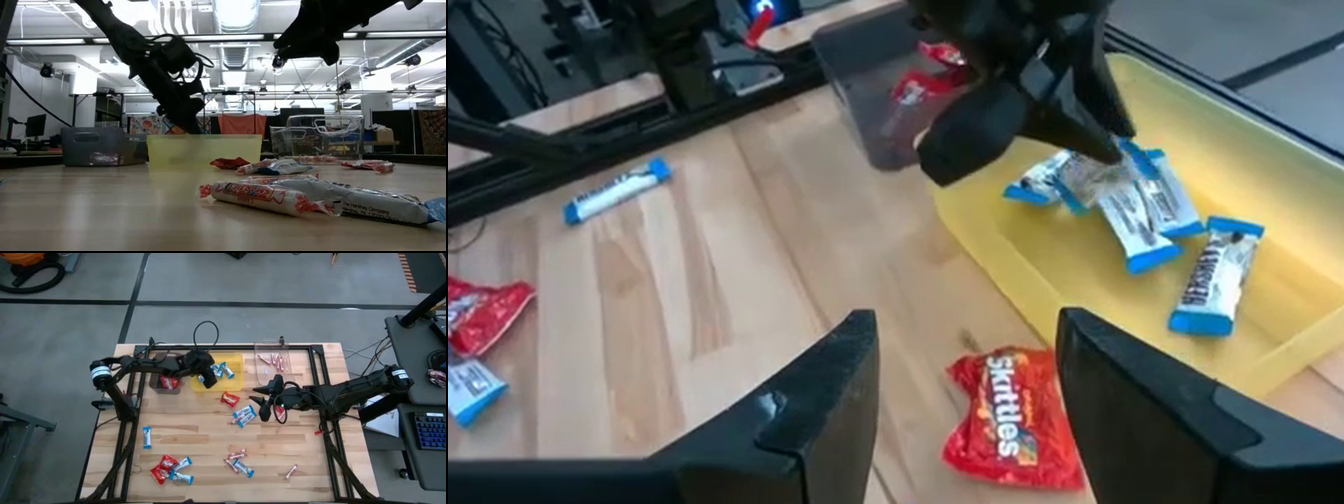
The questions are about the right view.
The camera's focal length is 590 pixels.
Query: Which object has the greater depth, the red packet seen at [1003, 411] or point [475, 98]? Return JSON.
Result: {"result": "point [475, 98]"}
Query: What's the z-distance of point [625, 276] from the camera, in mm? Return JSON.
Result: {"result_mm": 461}
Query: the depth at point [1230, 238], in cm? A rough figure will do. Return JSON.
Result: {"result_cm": 35}
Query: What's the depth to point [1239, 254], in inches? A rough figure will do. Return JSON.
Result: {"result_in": 14}
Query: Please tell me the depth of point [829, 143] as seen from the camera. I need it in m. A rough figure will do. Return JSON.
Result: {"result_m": 0.54}
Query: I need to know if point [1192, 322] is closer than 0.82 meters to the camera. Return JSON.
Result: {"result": true}
